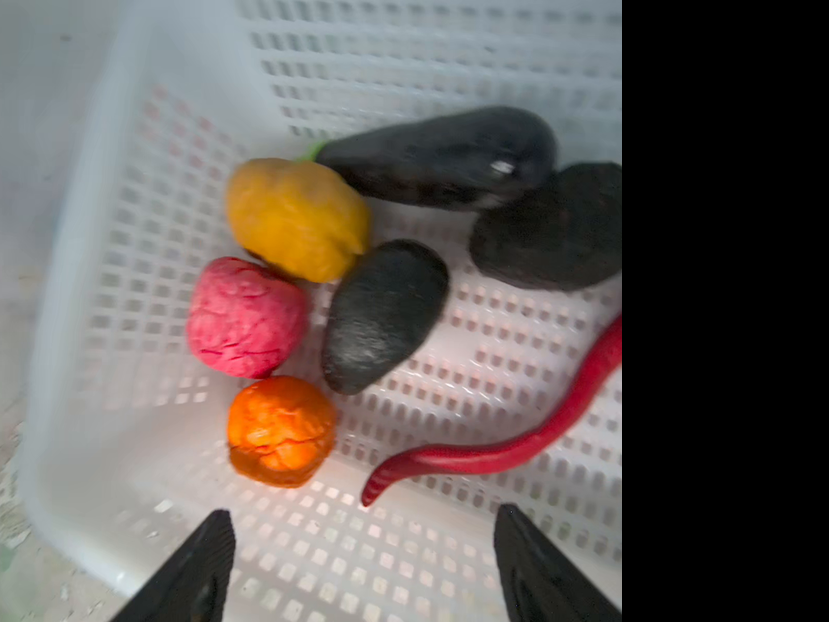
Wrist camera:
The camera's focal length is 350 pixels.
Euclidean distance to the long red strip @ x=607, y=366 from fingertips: 0.17 metres
